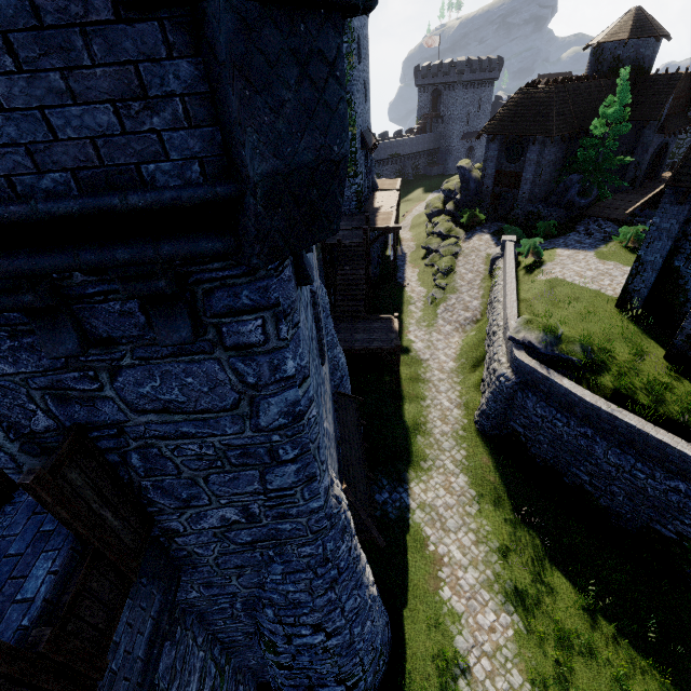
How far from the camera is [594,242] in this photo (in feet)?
81.4

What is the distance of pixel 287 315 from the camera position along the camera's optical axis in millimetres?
3486

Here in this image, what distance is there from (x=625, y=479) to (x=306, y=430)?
13497 mm

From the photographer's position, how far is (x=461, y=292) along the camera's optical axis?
2694cm

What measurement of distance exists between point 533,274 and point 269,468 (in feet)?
77.8

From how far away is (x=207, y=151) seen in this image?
203 centimetres

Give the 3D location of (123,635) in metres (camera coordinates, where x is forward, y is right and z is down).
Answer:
(4.49, -2.88, 3.77)

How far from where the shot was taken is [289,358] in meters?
3.70

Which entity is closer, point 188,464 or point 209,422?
point 209,422

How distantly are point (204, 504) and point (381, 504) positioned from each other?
11.9 meters

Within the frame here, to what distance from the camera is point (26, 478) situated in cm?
314

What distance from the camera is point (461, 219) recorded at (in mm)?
33031

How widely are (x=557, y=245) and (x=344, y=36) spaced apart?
67.2 ft

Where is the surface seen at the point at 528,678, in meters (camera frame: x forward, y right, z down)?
(10.57, 5.60, 10.19)

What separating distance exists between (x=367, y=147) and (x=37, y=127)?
30.0 meters

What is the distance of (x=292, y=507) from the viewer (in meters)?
5.20

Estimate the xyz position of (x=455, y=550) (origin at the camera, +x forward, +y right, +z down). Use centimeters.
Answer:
(1362, 432, 807)

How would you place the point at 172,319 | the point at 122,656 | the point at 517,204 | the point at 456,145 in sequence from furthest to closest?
the point at 456,145, the point at 517,204, the point at 122,656, the point at 172,319

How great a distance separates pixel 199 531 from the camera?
5363 millimetres

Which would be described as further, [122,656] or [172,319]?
[122,656]

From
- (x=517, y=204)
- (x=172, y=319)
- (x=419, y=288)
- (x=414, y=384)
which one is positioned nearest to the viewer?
(x=172, y=319)

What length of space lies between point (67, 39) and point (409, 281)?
3066 centimetres
